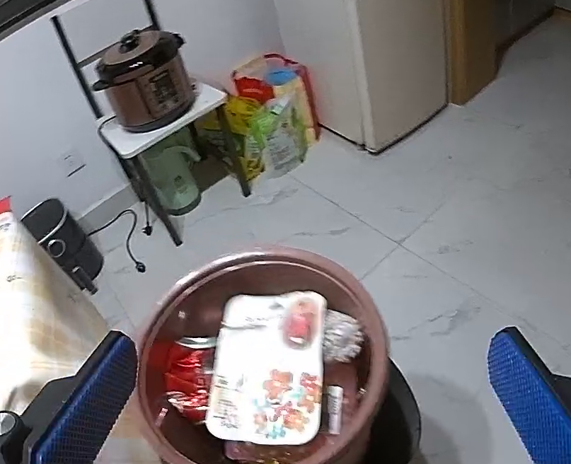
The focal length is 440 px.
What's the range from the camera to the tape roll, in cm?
not in the image
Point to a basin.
(x=374, y=352)
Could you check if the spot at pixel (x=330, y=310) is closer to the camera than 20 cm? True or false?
false
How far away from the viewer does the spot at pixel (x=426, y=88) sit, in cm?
about 160.1 cm
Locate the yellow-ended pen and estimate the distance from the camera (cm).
not in this picture
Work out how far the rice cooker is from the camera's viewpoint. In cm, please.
about 116.4 cm
